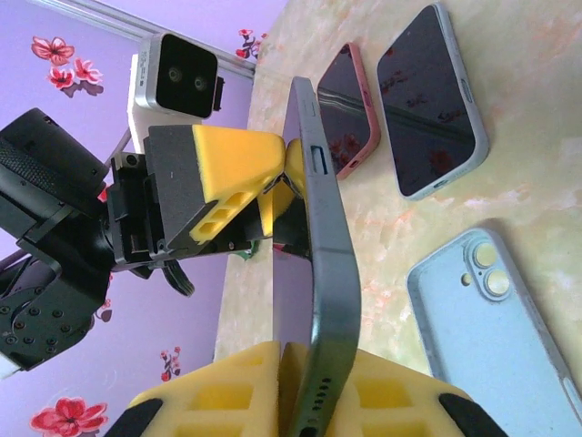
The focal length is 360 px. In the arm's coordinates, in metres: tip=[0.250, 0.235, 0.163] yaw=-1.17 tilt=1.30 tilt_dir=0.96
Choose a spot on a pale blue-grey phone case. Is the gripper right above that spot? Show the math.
Pale blue-grey phone case: pixel (487, 341)
Where the gripper would land: right of the picture
Gap right in the picture ~ -0.048 m
Gap up in the picture ~ 0.022 m
Picture right, in the arm's axes = (cos(yaw), sin(yaw)) = (cos(-1.17), sin(-1.17)) = (0.390, -0.921)
Picture up, in the arm's axes = (-sin(yaw), cos(yaw)) = (0.921, 0.390)
Move = gap right * picture right + gap up * picture up = -0.048 * (0.390, -0.921) + 0.022 * (0.921, 0.390) = (0.002, 0.053) m
New position = tip + move = (0.250, 0.235) + (0.002, 0.053) = (0.252, 0.288) m
Length of the move = sqrt(0.002**2 + 0.053**2) = 0.053 m
Lined up (within 0.02 m)? 0.053 >= 0.02, so no
